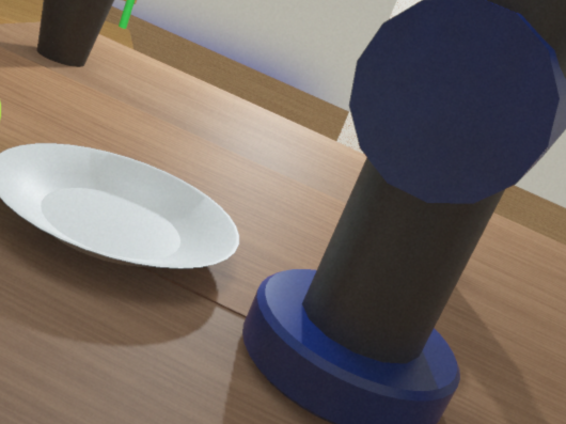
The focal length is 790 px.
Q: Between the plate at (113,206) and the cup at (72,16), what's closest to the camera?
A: plate
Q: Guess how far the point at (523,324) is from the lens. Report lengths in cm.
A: 72.4
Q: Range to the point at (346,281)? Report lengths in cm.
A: 46.7
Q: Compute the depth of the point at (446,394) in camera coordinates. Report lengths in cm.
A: 47.5
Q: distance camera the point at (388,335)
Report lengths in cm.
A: 46.7
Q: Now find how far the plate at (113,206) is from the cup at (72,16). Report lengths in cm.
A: 38.0
